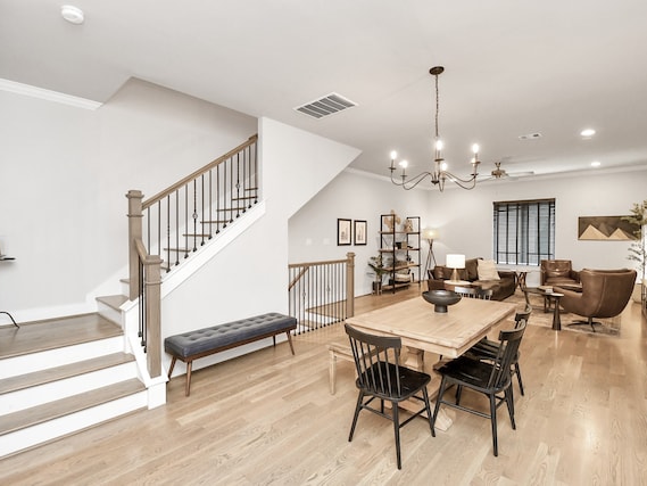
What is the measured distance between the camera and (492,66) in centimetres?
304

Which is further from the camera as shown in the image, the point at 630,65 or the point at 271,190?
the point at 271,190

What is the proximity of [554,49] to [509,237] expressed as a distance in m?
7.50

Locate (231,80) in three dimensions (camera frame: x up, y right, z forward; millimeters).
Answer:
(1661, -934, 3493)

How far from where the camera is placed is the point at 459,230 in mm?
10176

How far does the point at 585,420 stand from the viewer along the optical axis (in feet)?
8.71

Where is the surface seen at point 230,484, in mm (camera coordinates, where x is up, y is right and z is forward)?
(-1485, -571, 2109)

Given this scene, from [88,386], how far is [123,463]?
0.95 m

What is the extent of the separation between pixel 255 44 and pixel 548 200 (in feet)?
28.5

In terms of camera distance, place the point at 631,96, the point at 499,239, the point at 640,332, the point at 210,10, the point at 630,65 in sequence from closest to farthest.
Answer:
1. the point at 210,10
2. the point at 630,65
3. the point at 631,96
4. the point at 640,332
5. the point at 499,239

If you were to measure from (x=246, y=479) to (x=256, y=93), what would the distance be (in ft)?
11.7

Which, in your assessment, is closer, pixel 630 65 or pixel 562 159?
pixel 630 65

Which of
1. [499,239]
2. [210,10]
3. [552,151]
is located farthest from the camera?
[499,239]

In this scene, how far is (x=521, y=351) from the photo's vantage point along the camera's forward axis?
4.33 meters

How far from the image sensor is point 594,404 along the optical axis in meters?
2.90

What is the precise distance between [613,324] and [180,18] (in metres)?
7.21

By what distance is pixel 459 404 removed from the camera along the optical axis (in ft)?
9.63

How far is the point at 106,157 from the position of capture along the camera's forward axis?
431 cm

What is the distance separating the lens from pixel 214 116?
5.25 m

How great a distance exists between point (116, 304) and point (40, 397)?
3.92ft

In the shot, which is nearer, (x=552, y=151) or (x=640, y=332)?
(x=640, y=332)

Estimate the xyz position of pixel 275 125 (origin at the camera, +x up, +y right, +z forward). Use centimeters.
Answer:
(161, -65, 468)

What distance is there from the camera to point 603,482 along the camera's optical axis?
200cm
